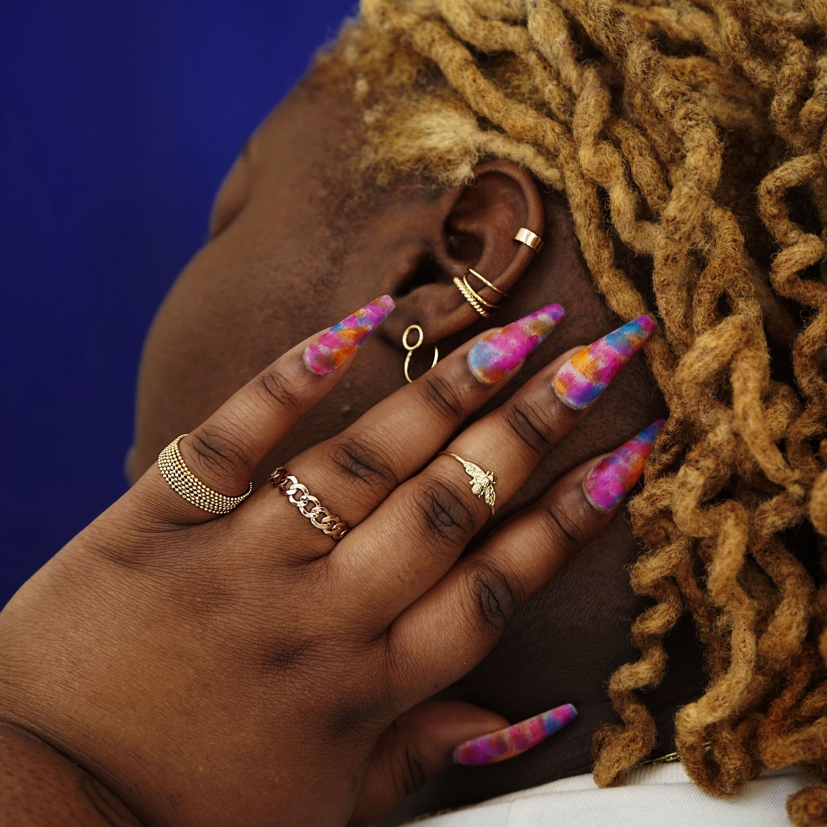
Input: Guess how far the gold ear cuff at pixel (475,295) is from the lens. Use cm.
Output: Roughly 30.3 centimeters.
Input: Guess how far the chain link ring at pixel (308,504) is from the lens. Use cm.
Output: Roughly 28.6 centimeters.
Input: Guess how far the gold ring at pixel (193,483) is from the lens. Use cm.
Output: Roughly 28.4 centimeters.
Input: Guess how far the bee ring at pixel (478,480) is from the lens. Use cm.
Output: Roughly 28.8 centimeters.
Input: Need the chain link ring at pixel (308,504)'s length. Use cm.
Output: Roughly 2.3 centimeters.
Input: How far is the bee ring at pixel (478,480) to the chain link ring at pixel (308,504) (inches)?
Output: Roughly 1.6 inches.
